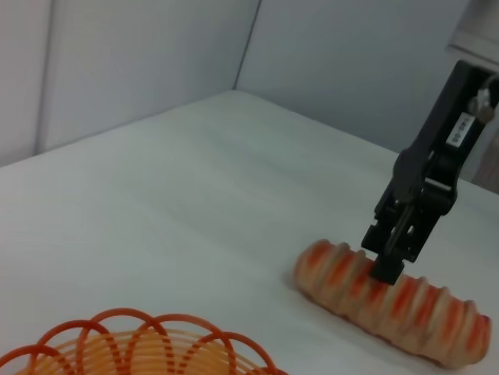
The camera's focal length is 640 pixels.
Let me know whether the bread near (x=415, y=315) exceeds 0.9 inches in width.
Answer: yes
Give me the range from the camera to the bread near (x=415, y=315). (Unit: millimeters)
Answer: 425 millimeters
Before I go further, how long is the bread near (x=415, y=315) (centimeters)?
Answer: 13.7 centimeters
